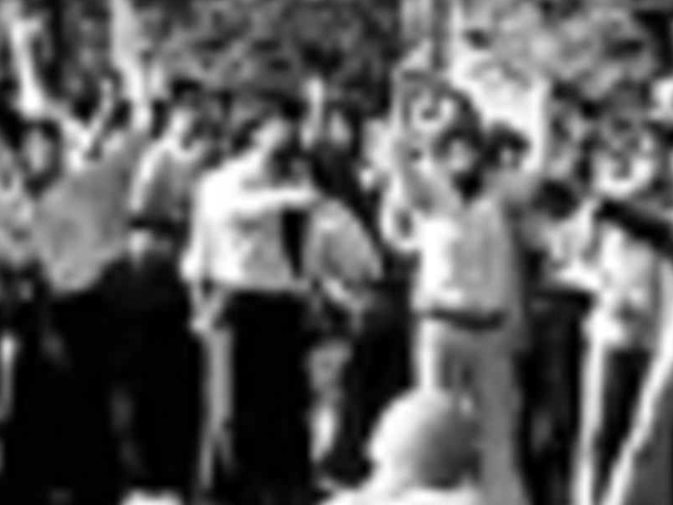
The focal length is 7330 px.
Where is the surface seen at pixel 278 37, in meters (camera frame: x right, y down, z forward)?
(-0.43, -1.59, 54.47)

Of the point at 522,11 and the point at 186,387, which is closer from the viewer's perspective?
the point at 186,387

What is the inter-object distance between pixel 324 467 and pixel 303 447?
0.18 m

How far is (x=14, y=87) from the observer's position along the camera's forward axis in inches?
1383

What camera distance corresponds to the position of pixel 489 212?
3112cm

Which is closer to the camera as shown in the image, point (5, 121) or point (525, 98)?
point (5, 121)

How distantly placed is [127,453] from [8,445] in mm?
547

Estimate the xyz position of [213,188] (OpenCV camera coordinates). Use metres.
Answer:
(-0.53, -0.28, 31.83)

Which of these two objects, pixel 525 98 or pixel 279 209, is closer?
pixel 279 209

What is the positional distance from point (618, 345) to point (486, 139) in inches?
41.7

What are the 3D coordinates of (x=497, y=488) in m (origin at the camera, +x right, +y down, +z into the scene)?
(0.70, 1.02, 31.69)

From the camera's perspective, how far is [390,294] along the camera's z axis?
108ft

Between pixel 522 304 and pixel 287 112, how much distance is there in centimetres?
132

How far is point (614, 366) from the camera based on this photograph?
104ft

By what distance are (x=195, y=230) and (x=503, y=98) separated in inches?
744

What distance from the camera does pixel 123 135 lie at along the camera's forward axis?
33.4 metres

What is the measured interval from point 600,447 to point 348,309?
4.85 ft

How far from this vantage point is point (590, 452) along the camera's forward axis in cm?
3162

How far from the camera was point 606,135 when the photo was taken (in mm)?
34834

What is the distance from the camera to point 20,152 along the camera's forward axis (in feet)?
109

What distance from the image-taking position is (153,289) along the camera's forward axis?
108ft
